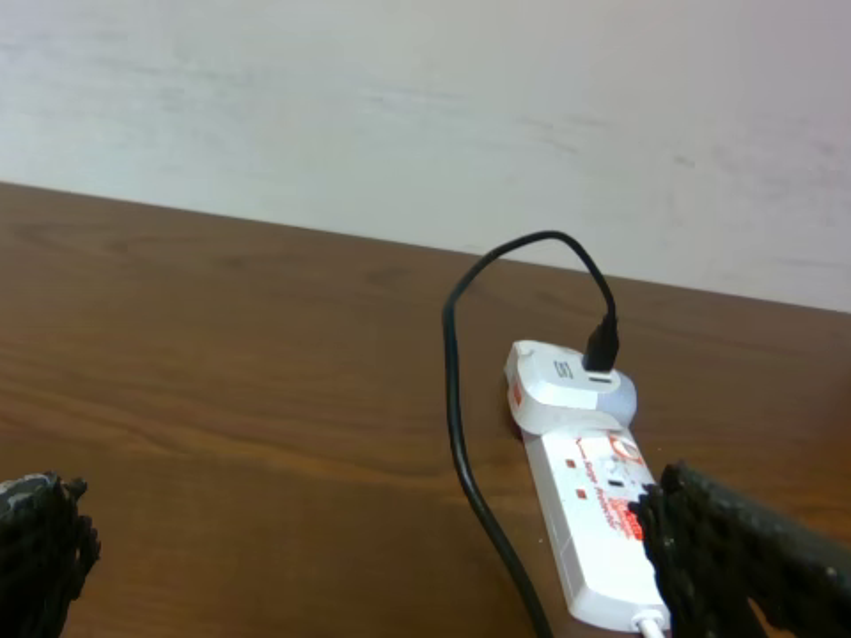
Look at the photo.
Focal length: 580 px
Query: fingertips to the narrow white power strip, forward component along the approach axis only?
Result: The narrow white power strip: 21.8 cm.
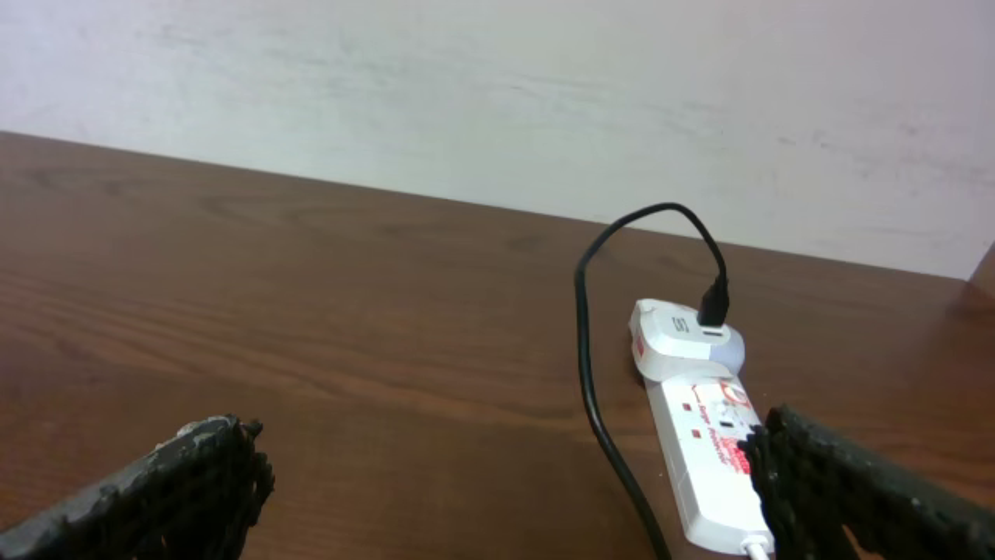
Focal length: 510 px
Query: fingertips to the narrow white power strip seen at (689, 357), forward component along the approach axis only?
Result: The narrow white power strip: 21.8 cm.
